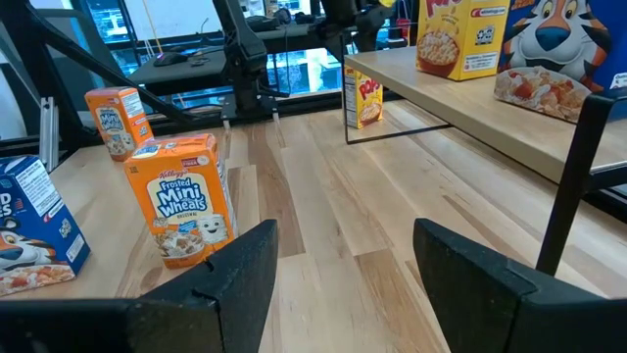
What's the remaining forward stroke to the blue cereal box at (44, 249)? -> 0.156 m
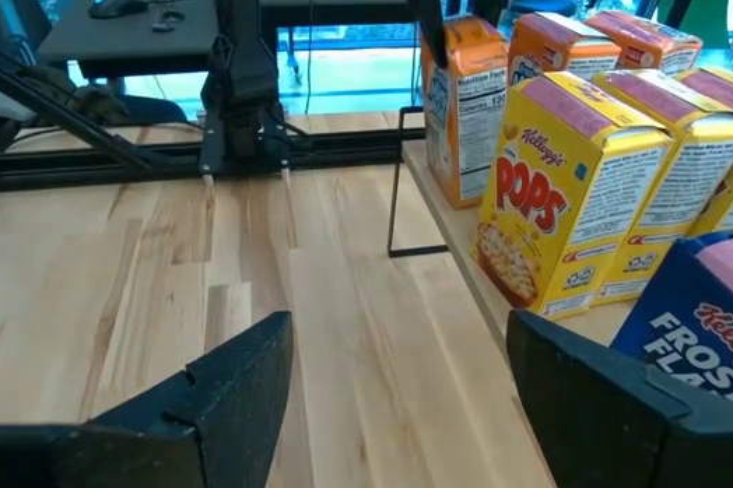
What's the remaining forward stroke to the yellow box at (582, 146)? -> 0.110 m
